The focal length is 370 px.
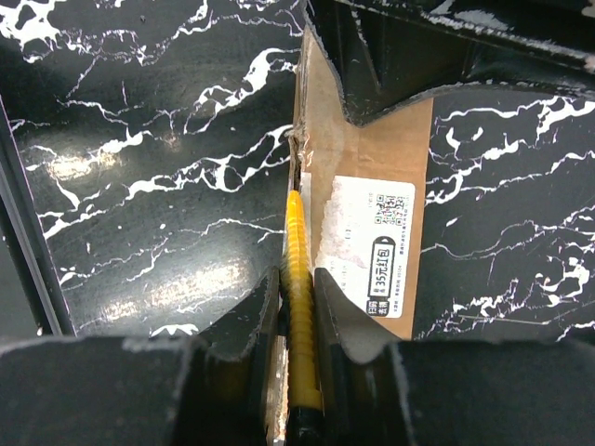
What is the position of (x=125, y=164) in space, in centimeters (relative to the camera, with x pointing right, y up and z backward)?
(-12.4, 4.4, -25.6)

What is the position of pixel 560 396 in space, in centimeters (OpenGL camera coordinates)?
(2.2, -1.4, -3.1)

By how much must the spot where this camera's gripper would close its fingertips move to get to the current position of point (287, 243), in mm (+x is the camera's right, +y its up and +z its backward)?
(-4, 12, -4)

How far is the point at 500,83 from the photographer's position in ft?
0.332

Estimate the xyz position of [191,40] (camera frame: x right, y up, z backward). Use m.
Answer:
(-0.077, 0.131, -0.253)

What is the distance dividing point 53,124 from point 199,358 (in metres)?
0.278

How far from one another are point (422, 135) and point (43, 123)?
25.1 cm

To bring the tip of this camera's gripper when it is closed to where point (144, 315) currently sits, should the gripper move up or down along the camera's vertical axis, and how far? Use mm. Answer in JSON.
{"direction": "down", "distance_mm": 45}

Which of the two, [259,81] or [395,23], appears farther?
[259,81]

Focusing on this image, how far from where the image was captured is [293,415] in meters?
0.090

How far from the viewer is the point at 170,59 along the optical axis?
0.830 ft

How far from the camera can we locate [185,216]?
0.858 feet

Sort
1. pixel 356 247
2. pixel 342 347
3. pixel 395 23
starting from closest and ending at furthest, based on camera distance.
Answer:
pixel 342 347 < pixel 395 23 < pixel 356 247

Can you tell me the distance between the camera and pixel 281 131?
26.3cm

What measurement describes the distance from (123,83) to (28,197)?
10.4 centimetres

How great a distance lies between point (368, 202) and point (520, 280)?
0.172 metres

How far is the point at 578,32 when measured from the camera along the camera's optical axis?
0.270ft

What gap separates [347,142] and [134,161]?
0.155 metres

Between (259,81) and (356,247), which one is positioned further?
(259,81)

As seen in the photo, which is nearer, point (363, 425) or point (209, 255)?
point (363, 425)

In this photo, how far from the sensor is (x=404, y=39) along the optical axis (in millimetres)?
125

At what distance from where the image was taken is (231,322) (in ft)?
0.288

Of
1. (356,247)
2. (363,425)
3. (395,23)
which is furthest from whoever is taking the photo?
(356,247)

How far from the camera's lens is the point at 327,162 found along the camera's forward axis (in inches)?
7.66

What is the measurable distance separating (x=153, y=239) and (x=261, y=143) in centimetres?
10.4

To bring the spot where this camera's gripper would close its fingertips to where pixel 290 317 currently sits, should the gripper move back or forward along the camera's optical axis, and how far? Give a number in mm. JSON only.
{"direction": "back", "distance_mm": 32}

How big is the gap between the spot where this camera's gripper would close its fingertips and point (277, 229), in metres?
0.121
